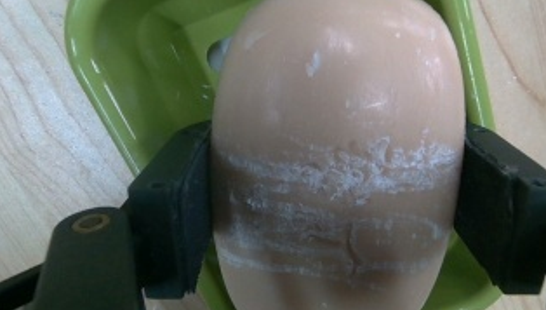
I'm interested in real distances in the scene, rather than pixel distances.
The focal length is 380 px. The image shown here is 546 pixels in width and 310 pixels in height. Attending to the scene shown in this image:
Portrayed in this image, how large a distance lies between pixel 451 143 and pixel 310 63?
0.03 metres

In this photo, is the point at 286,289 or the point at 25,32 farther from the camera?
the point at 25,32

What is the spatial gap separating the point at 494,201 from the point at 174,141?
0.07m

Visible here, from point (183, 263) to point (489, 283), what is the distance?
0.10 meters

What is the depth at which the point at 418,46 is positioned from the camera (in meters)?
0.07

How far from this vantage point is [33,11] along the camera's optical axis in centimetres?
11.9

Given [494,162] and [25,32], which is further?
[25,32]

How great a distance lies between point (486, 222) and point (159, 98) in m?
0.09

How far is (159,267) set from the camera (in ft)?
0.24

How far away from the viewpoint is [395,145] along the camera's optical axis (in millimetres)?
71

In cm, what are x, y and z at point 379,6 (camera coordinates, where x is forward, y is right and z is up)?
(6.9, 2.0, 2.8)

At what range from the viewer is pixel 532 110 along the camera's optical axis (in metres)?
0.13

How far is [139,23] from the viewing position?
0.11 meters

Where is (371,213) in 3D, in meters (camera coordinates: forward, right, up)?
(0.075, 0.020, -0.012)

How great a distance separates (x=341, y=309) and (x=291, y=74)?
5.2 centimetres

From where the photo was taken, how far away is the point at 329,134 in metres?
0.07

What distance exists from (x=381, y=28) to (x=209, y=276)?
0.228 feet

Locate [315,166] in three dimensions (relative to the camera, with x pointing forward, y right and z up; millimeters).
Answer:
(73, 8, -2)

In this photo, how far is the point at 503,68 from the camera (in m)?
0.12

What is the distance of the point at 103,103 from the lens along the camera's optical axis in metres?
0.10
